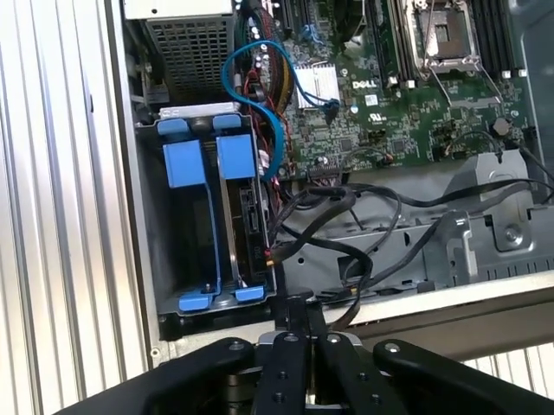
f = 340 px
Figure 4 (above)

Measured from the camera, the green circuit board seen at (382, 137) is 37 centimeters away.
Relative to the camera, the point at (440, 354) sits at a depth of 20 centimeters.
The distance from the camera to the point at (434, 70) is 37 centimeters.
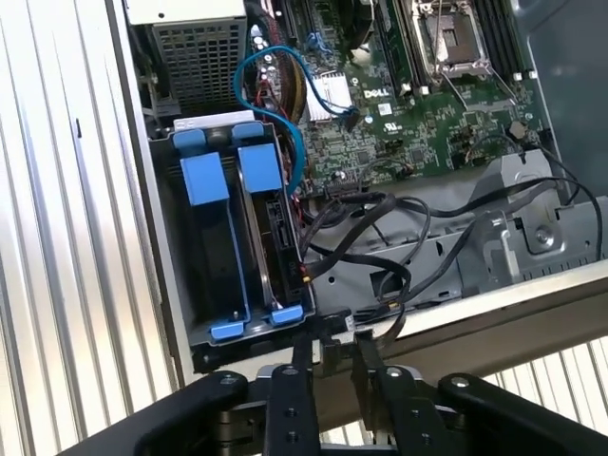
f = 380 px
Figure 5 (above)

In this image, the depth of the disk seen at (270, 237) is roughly 21 centimeters.
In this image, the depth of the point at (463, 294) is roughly 28 centimeters.
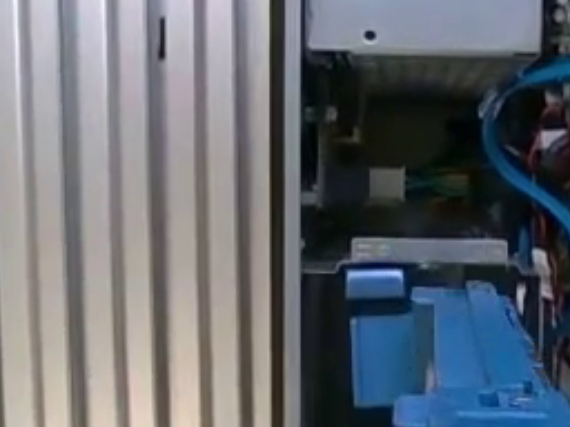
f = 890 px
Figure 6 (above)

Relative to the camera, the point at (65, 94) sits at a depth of 42 centimeters.
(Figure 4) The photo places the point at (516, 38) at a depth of 39 centimeters.
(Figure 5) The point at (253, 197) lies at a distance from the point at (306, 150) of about 16 centimeters.
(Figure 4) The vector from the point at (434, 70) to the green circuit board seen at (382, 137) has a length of 10 centimeters.
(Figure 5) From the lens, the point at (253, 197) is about 21 centimeters away.
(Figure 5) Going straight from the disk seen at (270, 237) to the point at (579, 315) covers 19 centimeters.
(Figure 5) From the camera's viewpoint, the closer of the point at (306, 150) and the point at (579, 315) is the point at (579, 315).
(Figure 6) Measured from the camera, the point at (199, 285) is 41 centimeters away.
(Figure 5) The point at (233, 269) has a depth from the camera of 34 centimeters.
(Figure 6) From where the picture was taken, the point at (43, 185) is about 42 centimeters away.
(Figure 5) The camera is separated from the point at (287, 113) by 30 centimeters.
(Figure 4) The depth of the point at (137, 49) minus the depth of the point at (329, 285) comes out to -5 centimeters.
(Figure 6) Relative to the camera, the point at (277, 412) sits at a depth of 24 centimeters.
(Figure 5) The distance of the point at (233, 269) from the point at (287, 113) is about 14 centimeters.
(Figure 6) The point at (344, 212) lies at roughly 27 centimeters from the camera.
